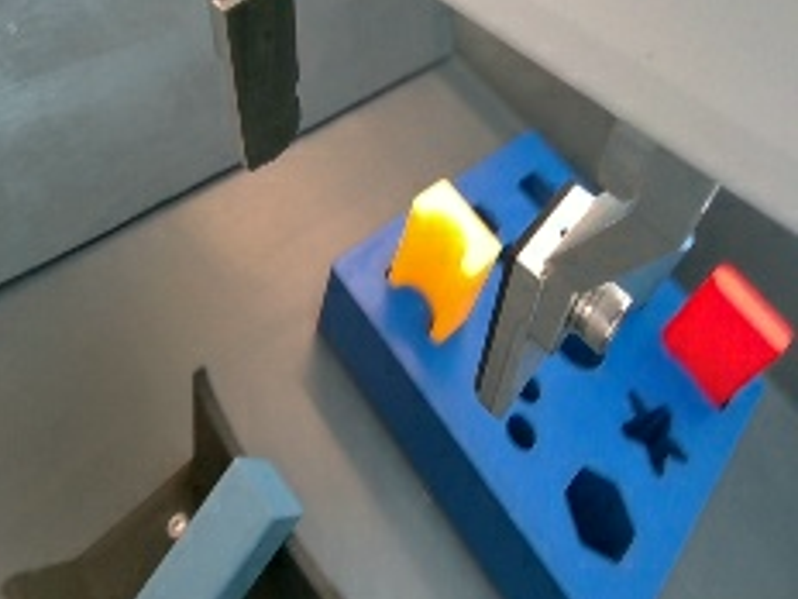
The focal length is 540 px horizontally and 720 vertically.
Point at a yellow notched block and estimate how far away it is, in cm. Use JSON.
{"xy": [448, 253], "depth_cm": 31.3}
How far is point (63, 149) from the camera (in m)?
0.344
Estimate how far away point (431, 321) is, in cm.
33.5
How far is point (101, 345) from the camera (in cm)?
33.0
